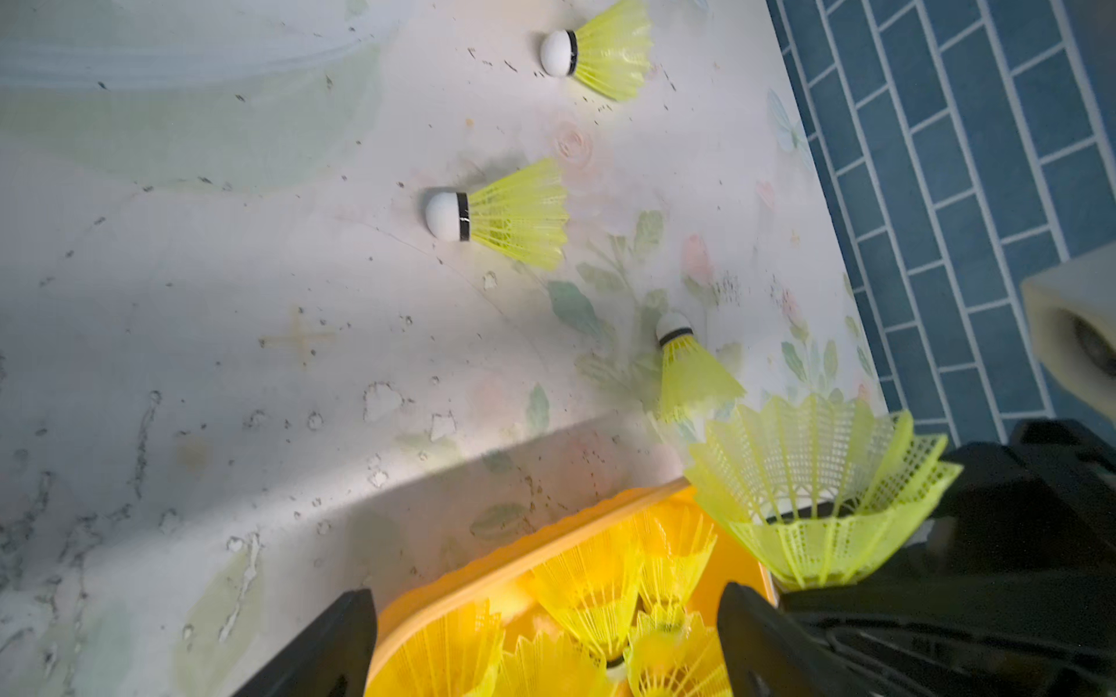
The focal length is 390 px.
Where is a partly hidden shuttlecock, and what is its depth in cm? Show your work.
Location: (598, 54)
Endpoints: (541, 50), (648, 50)
Size in the image = 648 − 541 = 107 px
Physical size ≈ 8.1 cm
Distance = focal length × physical size ÷ size in the image = 390 × 8.1 ÷ 107 = 29.5 cm
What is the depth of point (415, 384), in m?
0.219
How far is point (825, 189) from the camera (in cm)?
55.9
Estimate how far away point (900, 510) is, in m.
0.115
